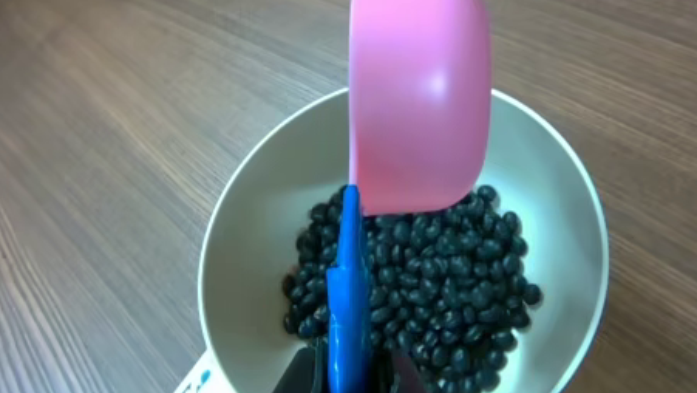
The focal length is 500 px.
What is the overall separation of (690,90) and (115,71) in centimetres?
47.7

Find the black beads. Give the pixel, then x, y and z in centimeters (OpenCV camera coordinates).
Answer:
[418,297], at (3.2, 4.7, 23.3)

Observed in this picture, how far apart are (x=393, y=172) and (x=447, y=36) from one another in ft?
0.117

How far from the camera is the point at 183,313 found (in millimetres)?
339

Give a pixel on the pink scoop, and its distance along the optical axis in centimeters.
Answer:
[418,82], 12.0 centimeters

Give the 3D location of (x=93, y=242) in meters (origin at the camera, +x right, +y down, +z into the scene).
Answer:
(-0.200, 0.036, 0.395)

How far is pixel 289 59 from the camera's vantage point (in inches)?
16.44

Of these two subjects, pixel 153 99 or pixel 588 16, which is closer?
pixel 588 16

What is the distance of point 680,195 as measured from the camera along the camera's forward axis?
272 mm

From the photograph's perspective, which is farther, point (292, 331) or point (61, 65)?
point (61, 65)

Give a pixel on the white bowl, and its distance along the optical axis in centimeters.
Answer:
(231, 235), 24.2 centimeters

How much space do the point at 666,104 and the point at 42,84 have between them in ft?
1.827

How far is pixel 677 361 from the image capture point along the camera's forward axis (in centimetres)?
24.0

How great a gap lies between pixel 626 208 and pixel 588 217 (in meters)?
0.114

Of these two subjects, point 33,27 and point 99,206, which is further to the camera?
point 33,27

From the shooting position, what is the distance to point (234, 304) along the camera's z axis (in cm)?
23.2

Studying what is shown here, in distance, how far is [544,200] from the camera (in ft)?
0.730

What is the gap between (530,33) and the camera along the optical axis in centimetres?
35.3

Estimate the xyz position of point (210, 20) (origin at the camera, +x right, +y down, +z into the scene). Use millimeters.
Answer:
(-131, -167, 476)

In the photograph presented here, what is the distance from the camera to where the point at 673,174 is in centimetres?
27.9
